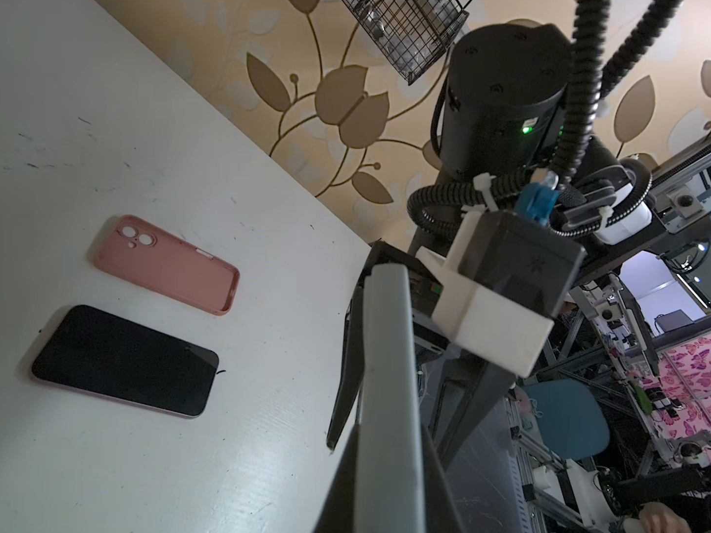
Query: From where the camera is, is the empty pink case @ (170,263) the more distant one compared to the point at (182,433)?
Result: Yes.
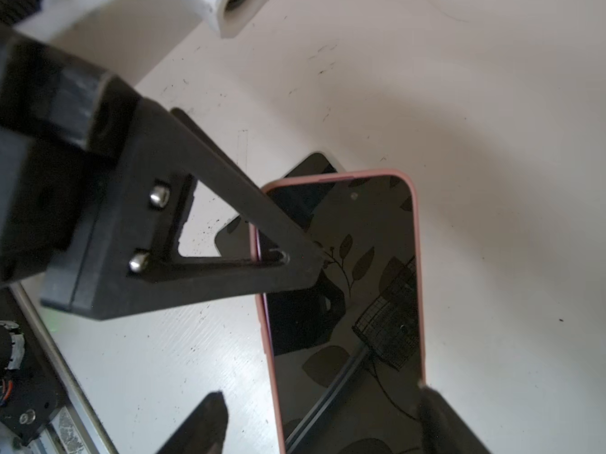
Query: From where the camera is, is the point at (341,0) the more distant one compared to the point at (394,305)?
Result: Yes.
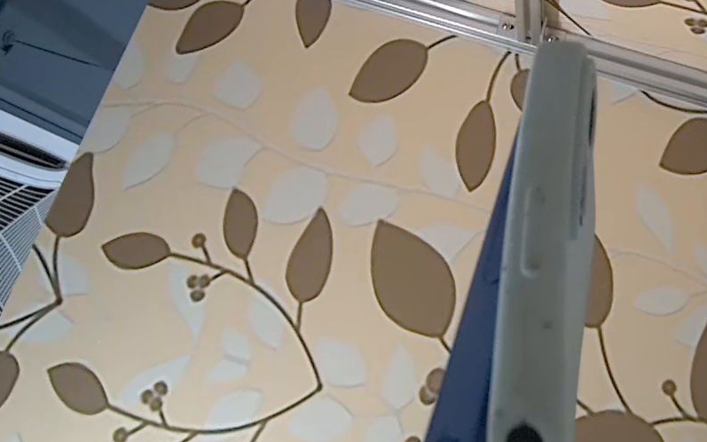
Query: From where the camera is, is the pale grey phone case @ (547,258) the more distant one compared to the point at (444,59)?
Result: No.
